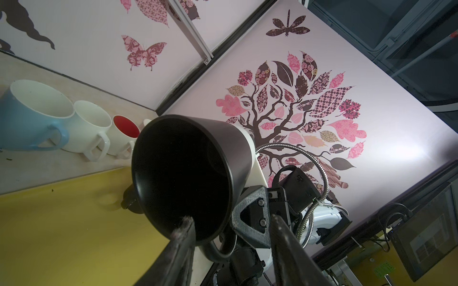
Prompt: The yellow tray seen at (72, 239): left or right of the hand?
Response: The yellow tray seen at (72, 239)? left.

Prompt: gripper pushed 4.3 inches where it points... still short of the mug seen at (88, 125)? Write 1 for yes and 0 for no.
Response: 1

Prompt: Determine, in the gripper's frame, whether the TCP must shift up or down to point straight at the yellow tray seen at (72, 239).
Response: Move the gripper down.

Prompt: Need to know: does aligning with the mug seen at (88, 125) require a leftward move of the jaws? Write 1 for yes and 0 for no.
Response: 1

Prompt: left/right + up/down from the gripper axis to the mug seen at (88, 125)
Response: It's 0.315 meters left and 0.050 meters down.

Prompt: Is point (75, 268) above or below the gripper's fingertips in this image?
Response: In the image, point (75, 268) is below the gripper's fingertips.

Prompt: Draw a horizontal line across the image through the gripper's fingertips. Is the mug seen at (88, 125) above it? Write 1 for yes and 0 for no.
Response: 1.

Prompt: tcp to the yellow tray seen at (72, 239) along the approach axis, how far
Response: 0.108 meters along the approach axis.

